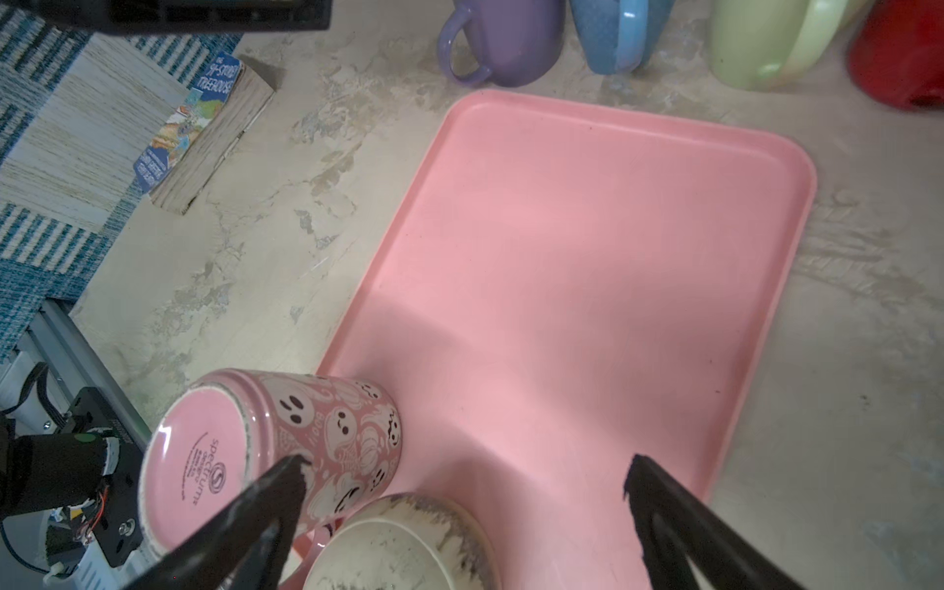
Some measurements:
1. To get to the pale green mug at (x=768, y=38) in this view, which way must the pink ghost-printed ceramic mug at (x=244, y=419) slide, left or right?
right
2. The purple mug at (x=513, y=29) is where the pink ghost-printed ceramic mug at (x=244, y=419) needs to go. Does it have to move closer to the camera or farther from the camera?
farther
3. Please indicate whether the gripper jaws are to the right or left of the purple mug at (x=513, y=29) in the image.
left
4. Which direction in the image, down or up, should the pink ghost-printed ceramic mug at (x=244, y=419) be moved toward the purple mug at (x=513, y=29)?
up
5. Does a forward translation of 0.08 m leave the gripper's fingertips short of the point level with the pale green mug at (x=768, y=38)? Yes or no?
yes
